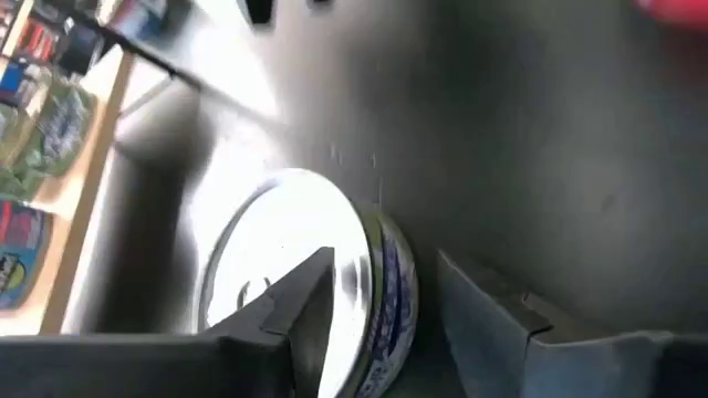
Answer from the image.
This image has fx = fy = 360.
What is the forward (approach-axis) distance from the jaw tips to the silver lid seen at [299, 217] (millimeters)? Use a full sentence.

Along the gripper's pointing direction, the silver lid seen at [299, 217] lies ahead of the fingertips by 20 mm.

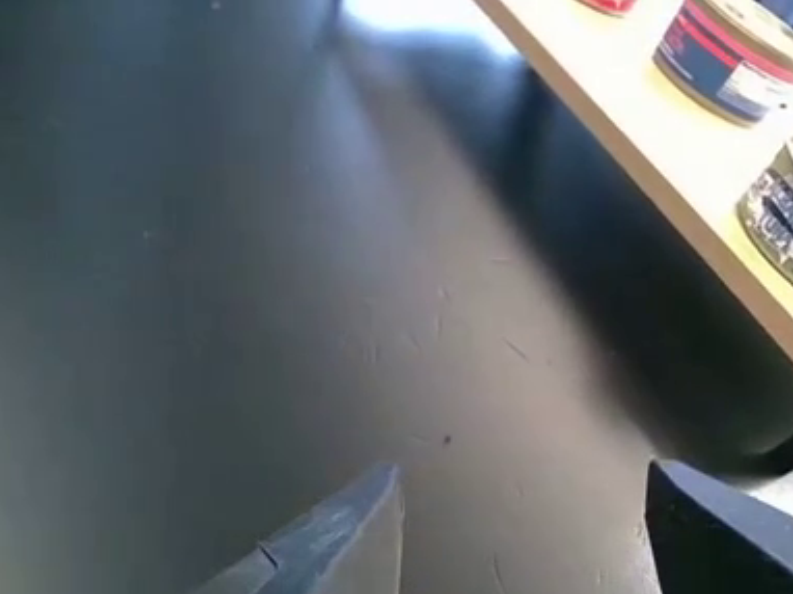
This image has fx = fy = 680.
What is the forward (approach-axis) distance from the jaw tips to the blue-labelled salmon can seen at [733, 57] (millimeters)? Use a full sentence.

Along the gripper's pointing direction, the blue-labelled salmon can seen at [733, 57] lies ahead of the fingertips by 295 mm.

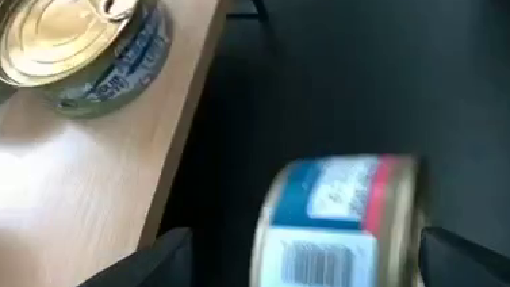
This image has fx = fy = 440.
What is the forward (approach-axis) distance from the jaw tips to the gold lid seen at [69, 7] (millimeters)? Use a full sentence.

Along the gripper's pointing direction, the gold lid seen at [69, 7] lies ahead of the fingertips by 122 mm.

